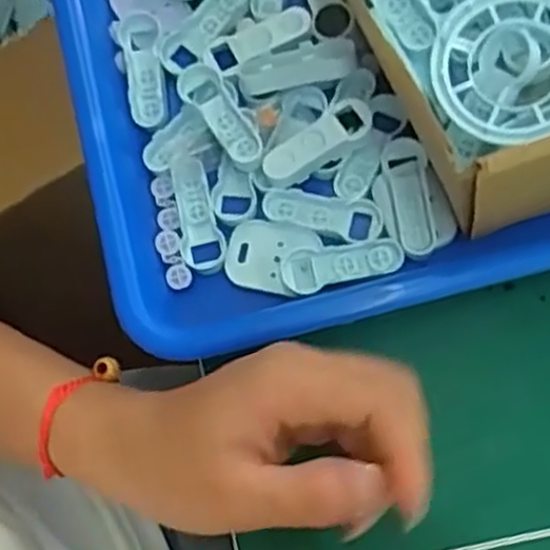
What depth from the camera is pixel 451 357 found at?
31.2 centimetres

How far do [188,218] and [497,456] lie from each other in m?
0.166

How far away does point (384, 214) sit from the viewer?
0.328 m

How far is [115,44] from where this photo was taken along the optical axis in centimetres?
36.3

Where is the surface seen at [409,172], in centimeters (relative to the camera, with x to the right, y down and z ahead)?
(5.8, -4.2, 33.3)

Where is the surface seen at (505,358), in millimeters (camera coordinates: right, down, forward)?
(96, 35, 312)

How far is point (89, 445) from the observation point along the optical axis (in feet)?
0.885

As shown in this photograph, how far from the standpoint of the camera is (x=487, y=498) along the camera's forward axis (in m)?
0.296

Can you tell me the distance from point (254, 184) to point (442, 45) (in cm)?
9.8

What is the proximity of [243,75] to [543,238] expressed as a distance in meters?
0.143

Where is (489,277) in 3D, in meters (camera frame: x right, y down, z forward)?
(0.084, 0.002, 0.296)

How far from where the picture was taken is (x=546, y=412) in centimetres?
30.5

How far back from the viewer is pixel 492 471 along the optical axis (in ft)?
0.981

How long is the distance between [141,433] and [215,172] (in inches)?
4.82

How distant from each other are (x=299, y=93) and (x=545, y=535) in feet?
0.696

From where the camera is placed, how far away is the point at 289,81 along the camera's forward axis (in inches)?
13.42

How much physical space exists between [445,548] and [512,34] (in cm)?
19.4

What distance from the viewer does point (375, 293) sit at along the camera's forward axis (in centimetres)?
30.0
